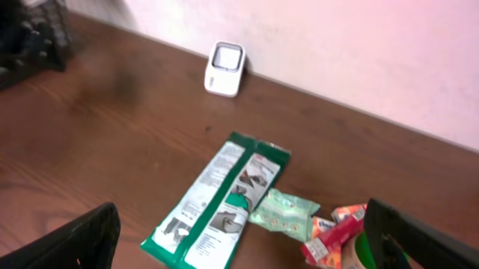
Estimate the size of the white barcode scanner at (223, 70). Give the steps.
Physical span ≈ 14.5 cm
Endpoints: (218, 94), (230, 42)
Span in the image = √((230 - 218)² + (94 - 42)²) = 53 px
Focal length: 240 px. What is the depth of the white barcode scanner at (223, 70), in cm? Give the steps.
Depth = focal length × physical span / span in the image = 240 × 14.5 / 53 = 65.7 cm
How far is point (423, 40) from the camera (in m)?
0.520
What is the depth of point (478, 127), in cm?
60.0
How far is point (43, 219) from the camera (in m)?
0.386
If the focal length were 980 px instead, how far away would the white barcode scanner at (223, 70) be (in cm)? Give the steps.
Depth = focal length × physical span / span in the image = 980 × 14.5 / 53 = 268.1 cm
